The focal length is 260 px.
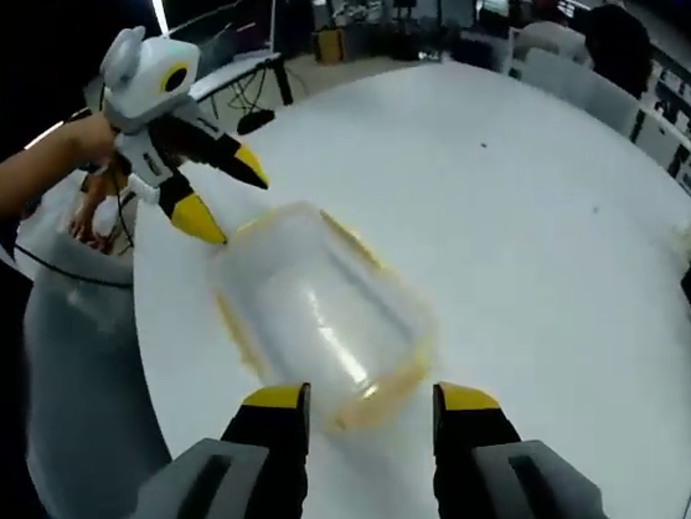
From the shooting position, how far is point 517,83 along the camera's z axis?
589 millimetres

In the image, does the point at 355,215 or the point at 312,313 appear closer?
the point at 312,313

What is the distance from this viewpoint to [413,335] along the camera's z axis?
0.682 ft

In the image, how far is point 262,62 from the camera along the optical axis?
1.644ft

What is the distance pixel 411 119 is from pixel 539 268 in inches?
14.22

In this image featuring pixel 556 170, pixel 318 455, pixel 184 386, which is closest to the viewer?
pixel 318 455

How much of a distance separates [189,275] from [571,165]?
2.031ft

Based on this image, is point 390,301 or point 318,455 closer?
point 318,455

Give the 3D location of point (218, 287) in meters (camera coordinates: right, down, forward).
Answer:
(-0.147, 0.031, 0.279)

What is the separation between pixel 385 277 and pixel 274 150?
338 mm

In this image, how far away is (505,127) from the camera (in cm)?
39.3

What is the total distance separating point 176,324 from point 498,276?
0.356 metres

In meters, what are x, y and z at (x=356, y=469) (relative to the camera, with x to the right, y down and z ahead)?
(0.005, 0.158, 0.151)

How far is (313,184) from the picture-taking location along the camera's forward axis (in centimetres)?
35.5

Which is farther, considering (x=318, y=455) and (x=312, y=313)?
(x=312, y=313)

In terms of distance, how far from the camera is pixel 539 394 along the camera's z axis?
151mm

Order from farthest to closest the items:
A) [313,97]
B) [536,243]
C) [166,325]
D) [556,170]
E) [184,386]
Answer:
[313,97] → [556,170] → [166,325] → [536,243] → [184,386]

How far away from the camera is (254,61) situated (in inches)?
20.76

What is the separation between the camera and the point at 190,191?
0.172 m

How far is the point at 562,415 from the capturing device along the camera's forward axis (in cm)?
13.2

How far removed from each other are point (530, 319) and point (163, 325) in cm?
40.2

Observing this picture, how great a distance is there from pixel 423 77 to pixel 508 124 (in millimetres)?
369

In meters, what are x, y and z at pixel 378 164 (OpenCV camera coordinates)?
(0.046, -0.136, 0.358)
